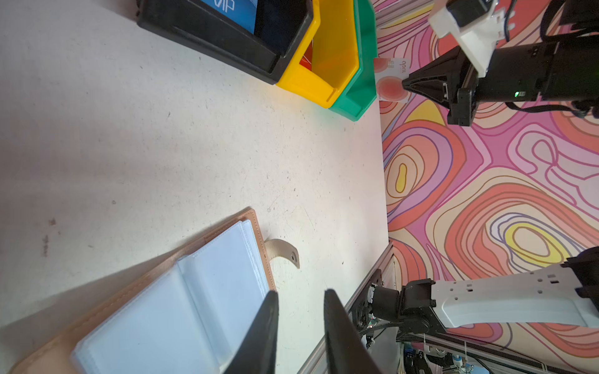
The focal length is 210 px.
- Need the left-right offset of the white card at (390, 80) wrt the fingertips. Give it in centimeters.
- Right 15.0 centimeters.
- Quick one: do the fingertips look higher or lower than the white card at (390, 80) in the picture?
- Lower.
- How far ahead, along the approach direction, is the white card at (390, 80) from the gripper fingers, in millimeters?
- About 312 millimeters.
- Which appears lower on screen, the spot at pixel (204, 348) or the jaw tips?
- The spot at pixel (204, 348).
